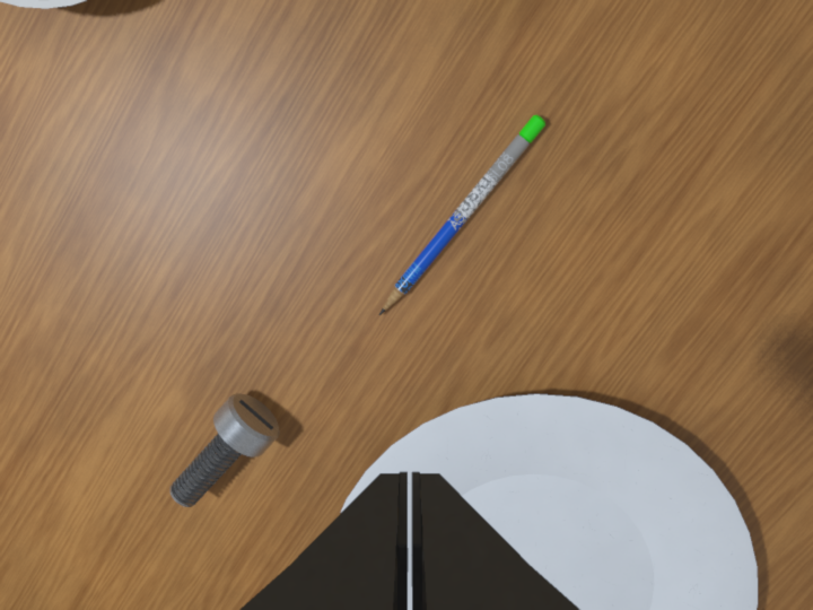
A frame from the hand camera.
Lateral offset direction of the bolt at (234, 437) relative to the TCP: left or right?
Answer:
left
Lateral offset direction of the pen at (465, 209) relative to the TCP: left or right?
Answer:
right
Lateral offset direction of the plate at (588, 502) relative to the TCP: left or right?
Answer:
right
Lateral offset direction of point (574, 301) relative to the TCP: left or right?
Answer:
right
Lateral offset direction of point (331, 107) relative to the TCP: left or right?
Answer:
left
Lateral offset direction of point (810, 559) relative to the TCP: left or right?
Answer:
right
